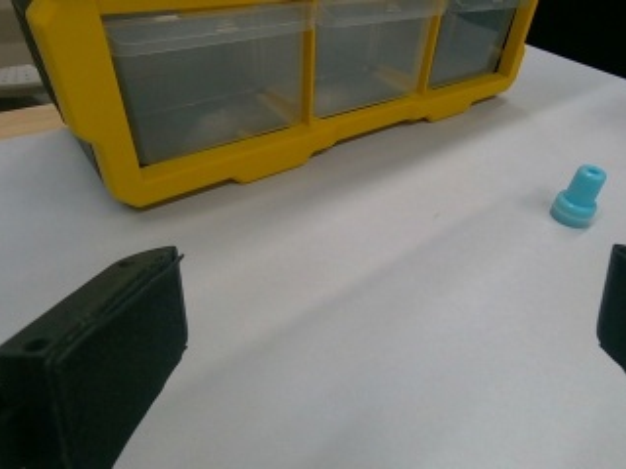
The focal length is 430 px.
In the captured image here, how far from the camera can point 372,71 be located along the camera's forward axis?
0.320m

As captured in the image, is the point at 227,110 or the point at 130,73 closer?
the point at 130,73

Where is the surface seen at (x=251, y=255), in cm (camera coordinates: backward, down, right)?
(-23.9, 1.1, -3.4)

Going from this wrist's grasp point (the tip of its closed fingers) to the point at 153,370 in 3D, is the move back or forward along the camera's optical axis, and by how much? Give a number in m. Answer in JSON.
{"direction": "back", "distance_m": 0.031}

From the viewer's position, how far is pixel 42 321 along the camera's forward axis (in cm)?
6.5

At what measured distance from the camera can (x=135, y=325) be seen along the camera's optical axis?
0.247 ft

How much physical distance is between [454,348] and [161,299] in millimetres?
153

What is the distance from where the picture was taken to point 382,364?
0.188 meters

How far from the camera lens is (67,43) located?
0.617 feet

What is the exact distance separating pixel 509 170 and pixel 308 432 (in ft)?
0.839

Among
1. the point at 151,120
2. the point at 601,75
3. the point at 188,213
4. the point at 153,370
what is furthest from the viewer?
the point at 601,75

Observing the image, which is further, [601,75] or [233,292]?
[601,75]

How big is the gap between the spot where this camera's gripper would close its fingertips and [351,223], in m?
0.151

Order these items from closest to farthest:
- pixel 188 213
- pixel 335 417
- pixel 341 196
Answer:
pixel 335 417 < pixel 188 213 < pixel 341 196

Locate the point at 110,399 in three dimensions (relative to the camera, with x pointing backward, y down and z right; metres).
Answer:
(-0.069, 0.026, -0.032)

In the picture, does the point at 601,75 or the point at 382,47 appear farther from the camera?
the point at 601,75

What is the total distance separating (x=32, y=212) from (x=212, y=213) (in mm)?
102

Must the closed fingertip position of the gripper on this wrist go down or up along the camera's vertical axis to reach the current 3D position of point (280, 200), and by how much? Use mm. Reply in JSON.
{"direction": "up", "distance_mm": 30}

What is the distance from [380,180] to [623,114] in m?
0.315

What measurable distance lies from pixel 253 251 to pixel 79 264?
0.088 m

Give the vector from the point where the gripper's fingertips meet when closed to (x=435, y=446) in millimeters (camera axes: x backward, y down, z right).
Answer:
(-49, 75, 29)

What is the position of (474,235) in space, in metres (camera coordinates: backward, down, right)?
(-0.260, 0.001, 0.102)

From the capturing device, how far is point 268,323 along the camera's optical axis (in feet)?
0.668

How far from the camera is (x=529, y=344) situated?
198 millimetres

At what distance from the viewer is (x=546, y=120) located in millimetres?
399

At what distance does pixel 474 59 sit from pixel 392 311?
29.2cm

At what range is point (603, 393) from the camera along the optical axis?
0.589ft
